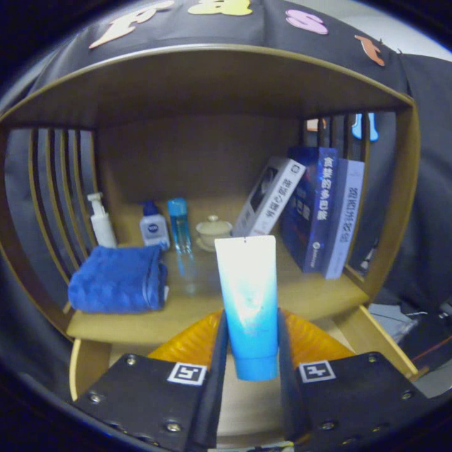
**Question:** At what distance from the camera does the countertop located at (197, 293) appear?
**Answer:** 33.9 centimetres

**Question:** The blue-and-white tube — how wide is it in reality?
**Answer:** 3.4 centimetres

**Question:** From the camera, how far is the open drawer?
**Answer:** 26.9 centimetres

